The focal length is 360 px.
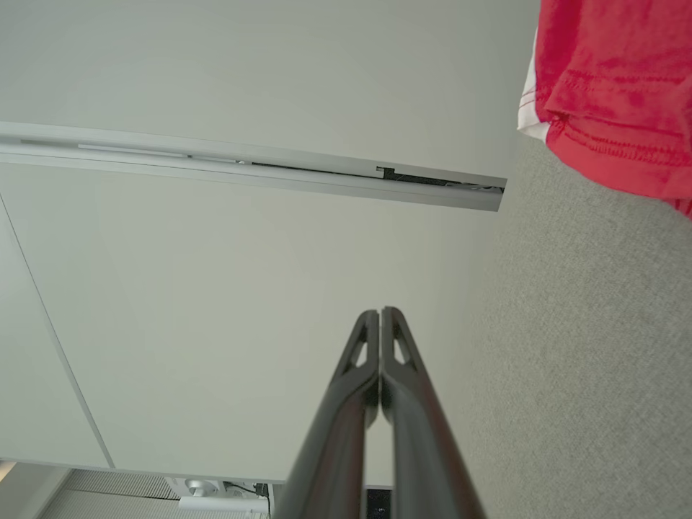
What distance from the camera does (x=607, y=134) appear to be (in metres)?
0.140

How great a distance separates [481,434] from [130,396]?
3.255 feet

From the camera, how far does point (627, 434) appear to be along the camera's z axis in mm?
156

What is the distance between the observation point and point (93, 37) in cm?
65.5

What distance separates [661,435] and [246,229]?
0.737 metres

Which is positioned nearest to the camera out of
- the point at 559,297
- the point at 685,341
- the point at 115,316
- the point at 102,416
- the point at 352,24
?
the point at 685,341

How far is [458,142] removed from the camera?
25.98 inches

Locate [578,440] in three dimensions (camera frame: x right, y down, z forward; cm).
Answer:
(14.0, 10.9, 19.3)

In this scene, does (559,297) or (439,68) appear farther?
(439,68)

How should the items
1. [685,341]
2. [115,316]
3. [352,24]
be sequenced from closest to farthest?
[685,341]
[352,24]
[115,316]

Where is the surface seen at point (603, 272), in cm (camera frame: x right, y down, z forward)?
(14.9, 0.7, 19.1)

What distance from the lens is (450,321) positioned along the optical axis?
31.98 inches

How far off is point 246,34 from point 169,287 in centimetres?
54.3

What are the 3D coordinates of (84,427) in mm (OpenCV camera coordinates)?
(-766, 492, 1049)

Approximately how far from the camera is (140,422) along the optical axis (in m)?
1.027

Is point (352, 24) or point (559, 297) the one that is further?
point (352, 24)

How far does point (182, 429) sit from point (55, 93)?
863 millimetres

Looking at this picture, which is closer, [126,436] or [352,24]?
[352,24]

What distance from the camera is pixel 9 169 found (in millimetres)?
762

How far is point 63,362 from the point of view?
0.954 metres

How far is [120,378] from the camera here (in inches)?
37.99

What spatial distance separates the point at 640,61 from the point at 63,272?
1046 mm

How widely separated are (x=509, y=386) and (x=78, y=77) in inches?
33.79
